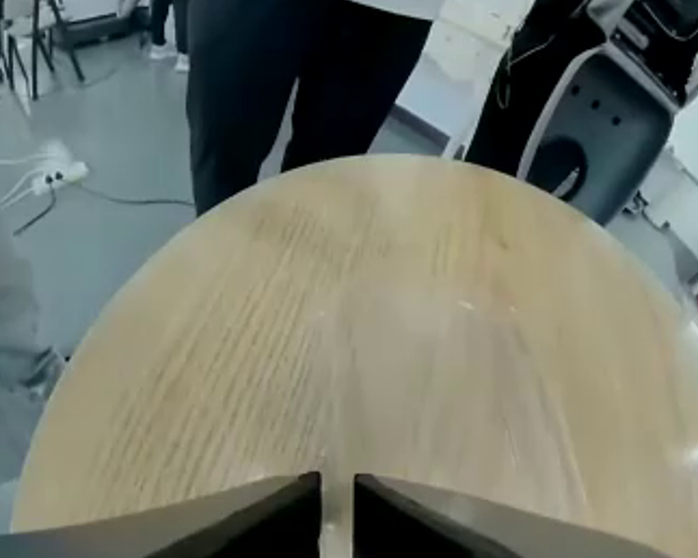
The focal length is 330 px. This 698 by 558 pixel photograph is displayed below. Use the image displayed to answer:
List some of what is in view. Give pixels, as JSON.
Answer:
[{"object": "tabletop", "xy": [385, 314]}]

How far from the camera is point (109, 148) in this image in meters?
1.23

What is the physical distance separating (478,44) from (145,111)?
1.61 m

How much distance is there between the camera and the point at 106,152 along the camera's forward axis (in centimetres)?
120.9

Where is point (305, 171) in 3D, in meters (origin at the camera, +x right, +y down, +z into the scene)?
(-0.031, -0.078, 0.234)

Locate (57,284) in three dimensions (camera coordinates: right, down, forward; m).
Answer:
(-0.922, -0.009, 0.831)

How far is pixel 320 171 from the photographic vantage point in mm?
239

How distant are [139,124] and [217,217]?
5.469 feet

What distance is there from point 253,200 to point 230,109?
17.96 inches

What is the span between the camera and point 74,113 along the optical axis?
133.0 cm

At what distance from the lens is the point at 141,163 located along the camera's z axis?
1214 mm

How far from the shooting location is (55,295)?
810 mm

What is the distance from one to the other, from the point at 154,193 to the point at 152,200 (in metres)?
0.04

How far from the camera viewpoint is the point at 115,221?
1.01 metres

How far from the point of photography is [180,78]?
1.71 m
